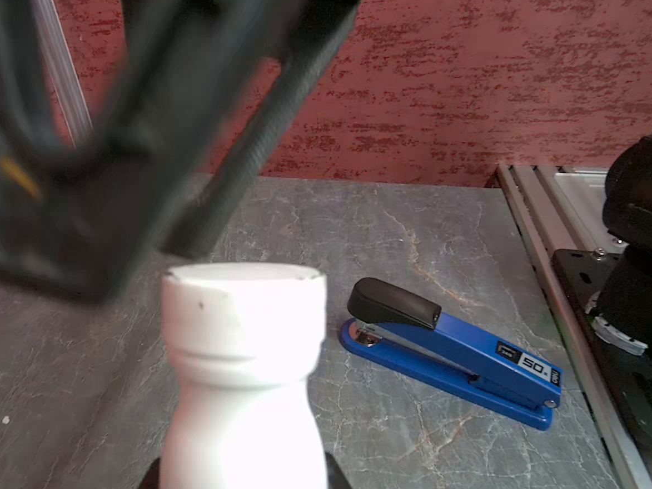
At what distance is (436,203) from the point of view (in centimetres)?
54.2

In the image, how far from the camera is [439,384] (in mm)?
311

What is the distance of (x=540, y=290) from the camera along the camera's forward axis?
412mm

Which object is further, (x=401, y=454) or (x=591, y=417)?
(x=591, y=417)

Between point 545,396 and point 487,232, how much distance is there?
0.23 metres

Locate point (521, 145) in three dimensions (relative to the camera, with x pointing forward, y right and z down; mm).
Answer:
(615, 264, -129)

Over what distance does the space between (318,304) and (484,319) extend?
340 mm

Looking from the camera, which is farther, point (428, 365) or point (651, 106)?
point (651, 106)

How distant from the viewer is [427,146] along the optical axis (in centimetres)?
63.0

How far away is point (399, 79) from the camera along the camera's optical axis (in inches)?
22.93

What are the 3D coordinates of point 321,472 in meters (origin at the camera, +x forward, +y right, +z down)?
(0.071, -0.001, 0.040)

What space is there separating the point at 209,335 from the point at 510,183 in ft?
1.96

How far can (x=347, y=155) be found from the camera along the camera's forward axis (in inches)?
25.55

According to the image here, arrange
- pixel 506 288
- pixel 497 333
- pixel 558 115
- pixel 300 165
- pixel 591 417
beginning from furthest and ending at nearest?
pixel 300 165
pixel 558 115
pixel 506 288
pixel 497 333
pixel 591 417

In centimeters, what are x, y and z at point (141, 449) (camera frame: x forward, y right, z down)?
(24.7, -13.5, 14.1)

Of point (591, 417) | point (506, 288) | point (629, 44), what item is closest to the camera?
point (591, 417)

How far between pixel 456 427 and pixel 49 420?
31.0 centimetres

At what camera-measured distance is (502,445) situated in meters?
0.28

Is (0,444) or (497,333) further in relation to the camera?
(497,333)

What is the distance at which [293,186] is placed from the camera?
22.94 inches

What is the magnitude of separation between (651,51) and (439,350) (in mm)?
470

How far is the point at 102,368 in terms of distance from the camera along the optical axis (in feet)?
0.98

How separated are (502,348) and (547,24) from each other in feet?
1.38
